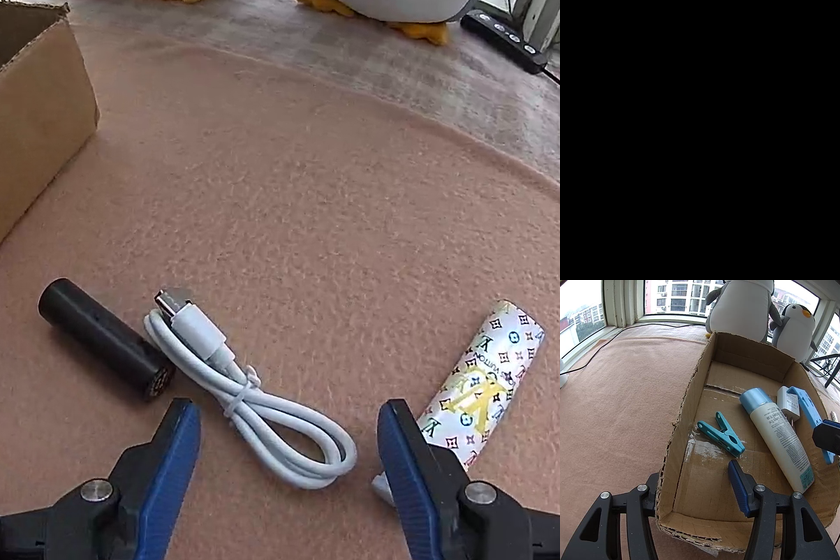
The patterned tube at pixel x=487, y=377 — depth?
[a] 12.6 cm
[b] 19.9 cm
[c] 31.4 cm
[a] 12.6 cm
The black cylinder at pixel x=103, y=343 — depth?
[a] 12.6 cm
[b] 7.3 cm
[a] 12.6 cm
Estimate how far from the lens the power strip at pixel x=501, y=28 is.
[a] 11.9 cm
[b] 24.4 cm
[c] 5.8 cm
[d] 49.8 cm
[b] 24.4 cm
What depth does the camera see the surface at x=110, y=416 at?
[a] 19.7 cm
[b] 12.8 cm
[b] 12.8 cm
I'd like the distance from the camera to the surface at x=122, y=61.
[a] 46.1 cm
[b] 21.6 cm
[b] 21.6 cm
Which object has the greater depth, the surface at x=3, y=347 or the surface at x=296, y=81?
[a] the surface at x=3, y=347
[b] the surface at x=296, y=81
[b] the surface at x=296, y=81
